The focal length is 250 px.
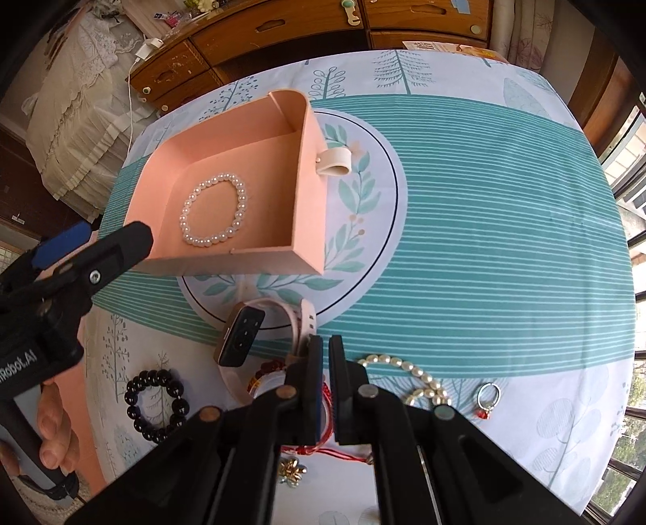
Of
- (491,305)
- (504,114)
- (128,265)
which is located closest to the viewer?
(128,265)

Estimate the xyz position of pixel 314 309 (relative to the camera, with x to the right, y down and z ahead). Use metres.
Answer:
(-0.006, 0.019, 0.151)

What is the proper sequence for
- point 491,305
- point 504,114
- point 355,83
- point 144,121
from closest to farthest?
point 491,305
point 504,114
point 355,83
point 144,121

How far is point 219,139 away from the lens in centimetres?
18.9

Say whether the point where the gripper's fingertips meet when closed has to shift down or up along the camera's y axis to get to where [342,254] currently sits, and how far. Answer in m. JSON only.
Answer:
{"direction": "up", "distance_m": 0.051}

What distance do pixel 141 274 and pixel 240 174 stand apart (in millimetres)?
148

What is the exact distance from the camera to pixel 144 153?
27.3cm

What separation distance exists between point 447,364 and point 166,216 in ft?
0.893

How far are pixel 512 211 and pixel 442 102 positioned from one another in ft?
0.388

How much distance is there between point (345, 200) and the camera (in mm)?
162

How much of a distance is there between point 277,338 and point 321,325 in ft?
0.102

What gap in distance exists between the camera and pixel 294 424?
0.226 feet

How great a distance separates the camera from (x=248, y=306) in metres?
0.141

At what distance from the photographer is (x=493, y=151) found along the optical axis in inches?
5.51

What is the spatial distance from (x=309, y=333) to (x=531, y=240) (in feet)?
0.517

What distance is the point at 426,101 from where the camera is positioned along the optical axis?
165 millimetres

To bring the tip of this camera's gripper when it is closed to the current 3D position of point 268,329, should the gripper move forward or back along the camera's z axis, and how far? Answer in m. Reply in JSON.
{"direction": "forward", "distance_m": 0.027}

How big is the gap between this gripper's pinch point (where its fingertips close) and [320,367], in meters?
0.035

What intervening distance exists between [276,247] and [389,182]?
0.316ft

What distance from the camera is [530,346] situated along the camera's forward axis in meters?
0.109

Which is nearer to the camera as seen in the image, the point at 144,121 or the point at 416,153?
the point at 416,153

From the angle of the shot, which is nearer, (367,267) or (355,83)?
(367,267)

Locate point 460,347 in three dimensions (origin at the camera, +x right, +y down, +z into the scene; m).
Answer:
(0.079, 0.040, 0.123)

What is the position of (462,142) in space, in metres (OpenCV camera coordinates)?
(0.107, -0.105, 0.149)

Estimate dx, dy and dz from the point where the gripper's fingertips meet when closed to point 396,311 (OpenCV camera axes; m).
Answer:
(0.041, -0.018, 0.009)

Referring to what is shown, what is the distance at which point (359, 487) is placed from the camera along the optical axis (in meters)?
0.117

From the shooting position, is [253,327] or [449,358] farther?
[253,327]
